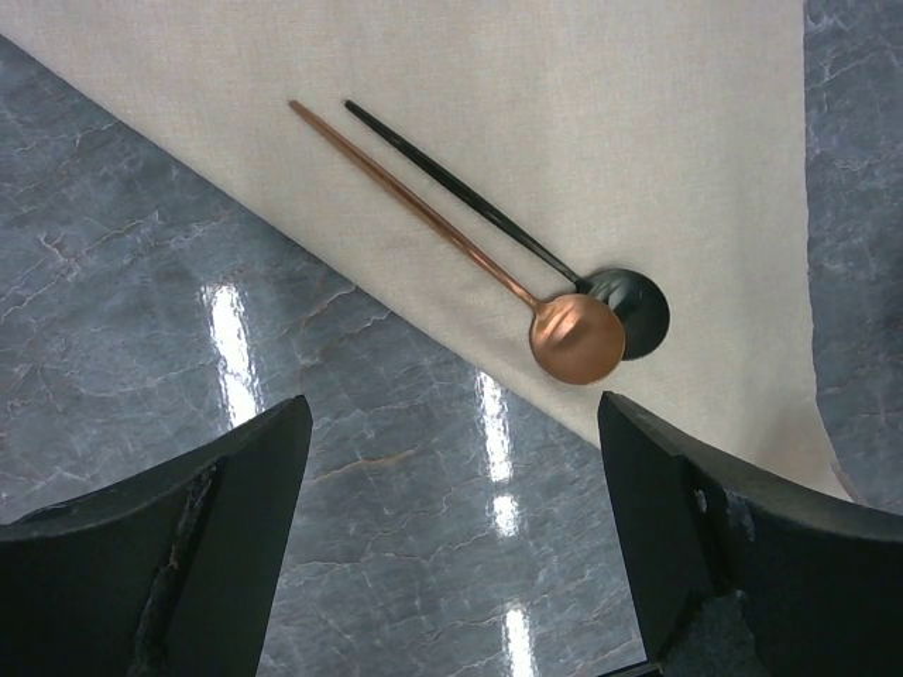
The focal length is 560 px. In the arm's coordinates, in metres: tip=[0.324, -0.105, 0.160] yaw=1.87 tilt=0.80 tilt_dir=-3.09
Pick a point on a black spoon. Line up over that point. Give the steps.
Black spoon: at (628, 292)
Where the gripper would land: (386, 344)
Gap right in the picture ≈ 0.130 m
Gap up in the picture ≈ 0.026 m
Picture right, in the arm's axes = (cos(yaw), sin(yaw)) = (cos(1.87), sin(1.87)) = (-0.295, 0.956)
Picture up, in the arm's axes = (-sin(yaw), cos(yaw)) = (-0.956, -0.295)
Move = gap right × picture right + gap up × picture up = 0.130 × (-0.295, 0.956) + 0.026 × (-0.956, -0.295) = (-0.063, 0.117) m
Target = tip + move = (0.324, -0.105) + (-0.063, 0.117) = (0.261, 0.012) m
Length of the move = √((-0.063)² + 0.117²) = 0.133 m
Lined up to begin with (within 0.02 m)? 0.133 ≥ 0.02, so no
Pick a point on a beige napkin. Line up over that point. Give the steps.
Beige napkin: at (631, 127)
Where the gripper would land: (386, 344)
Gap right in the picture ≈ 0.138 m
Gap up in the picture ≈ 0.119 m
Picture right, in the arm's axes = (cos(yaw), sin(yaw)) = (cos(1.87), sin(1.87)) = (-0.295, 0.956)
Picture up, in the arm's axes = (-sin(yaw), cos(yaw)) = (-0.956, -0.295)
Move = gap right × picture right + gap up × picture up = 0.138 × (-0.295, 0.956) + 0.119 × (-0.956, -0.295) = (-0.154, 0.097) m
Target = tip + move = (0.324, -0.105) + (-0.154, 0.097) = (0.170, -0.008) m
Length of the move = √((-0.154)² + 0.097²) = 0.182 m
Lined up to begin with (within 0.02 m)? 0.182 ≥ 0.02, so no
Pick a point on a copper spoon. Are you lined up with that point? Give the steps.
Copper spoon: at (574, 330)
Where the gripper would land: (386, 344)
Gap right in the picture ≈ 0.099 m
Gap up in the picture ≈ 0.006 m
Picture right, in the arm's axes = (cos(yaw), sin(yaw)) = (cos(1.87), sin(1.87)) = (-0.295, 0.956)
Picture up, in the arm's axes = (-sin(yaw), cos(yaw)) = (-0.956, -0.295)
Move = gap right × picture right + gap up × picture up = 0.099 × (-0.295, 0.956) + 0.006 × (-0.956, -0.295) = (-0.035, 0.093) m
Target = tip + move = (0.324, -0.105) + (-0.035, 0.093) = (0.289, -0.012) m
Length of the move = √((-0.035)² + 0.093²) = 0.099 m
Lined up (within 0.02 m)? 0.099 ≥ 0.02, so no
